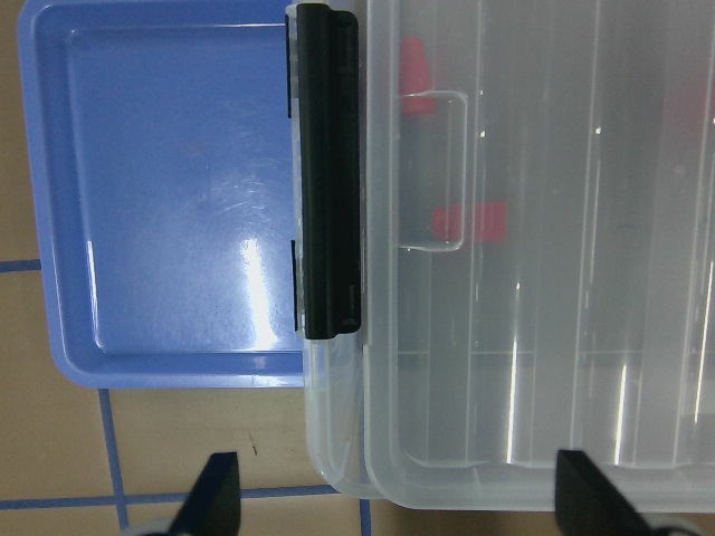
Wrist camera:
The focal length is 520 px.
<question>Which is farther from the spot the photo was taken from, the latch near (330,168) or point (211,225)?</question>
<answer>Point (211,225).</answer>
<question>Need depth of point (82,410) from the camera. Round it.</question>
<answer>49 cm.</answer>
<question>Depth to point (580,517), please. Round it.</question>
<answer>13 cm.</answer>
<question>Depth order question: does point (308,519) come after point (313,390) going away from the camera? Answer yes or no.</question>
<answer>Yes.</answer>
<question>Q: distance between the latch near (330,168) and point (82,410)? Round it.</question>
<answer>37 cm.</answer>
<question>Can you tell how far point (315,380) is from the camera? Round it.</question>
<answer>30 cm.</answer>
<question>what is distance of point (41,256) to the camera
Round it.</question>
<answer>44 cm.</answer>
